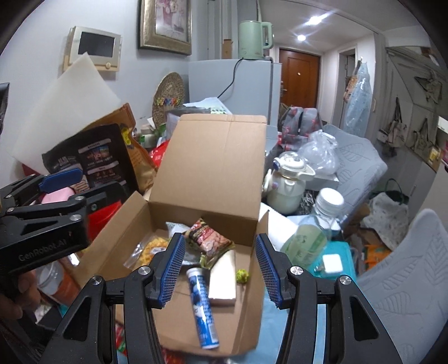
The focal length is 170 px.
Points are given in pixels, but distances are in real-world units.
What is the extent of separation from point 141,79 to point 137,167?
1.618ft

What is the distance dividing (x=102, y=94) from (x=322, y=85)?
12.041ft

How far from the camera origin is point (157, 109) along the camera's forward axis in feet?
1.687

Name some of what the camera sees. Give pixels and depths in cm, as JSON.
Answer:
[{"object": "peanut packet", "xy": [212, 238], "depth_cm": 27.5}, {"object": "blue tube", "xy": [203, 308], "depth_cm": 22.3}, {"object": "flat pale box", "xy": [224, 277], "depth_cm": 25.9}]

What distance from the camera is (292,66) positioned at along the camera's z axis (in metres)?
2.653

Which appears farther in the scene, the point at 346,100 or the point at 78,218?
the point at 346,100

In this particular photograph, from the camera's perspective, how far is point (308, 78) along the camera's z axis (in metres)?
2.670

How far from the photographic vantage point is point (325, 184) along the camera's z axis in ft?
1.693

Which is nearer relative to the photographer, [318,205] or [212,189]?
[318,205]

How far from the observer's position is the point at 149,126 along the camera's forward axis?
612mm

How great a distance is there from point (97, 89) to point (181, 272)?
21.83 inches

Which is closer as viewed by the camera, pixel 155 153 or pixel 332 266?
pixel 332 266

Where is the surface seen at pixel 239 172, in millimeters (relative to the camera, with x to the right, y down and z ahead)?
(38, -37, 340)

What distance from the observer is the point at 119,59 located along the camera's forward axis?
15.46 inches

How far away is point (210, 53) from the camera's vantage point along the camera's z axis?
1.142 meters

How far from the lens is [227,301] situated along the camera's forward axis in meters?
0.236

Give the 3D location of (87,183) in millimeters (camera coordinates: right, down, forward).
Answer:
(-297, -17, 301)
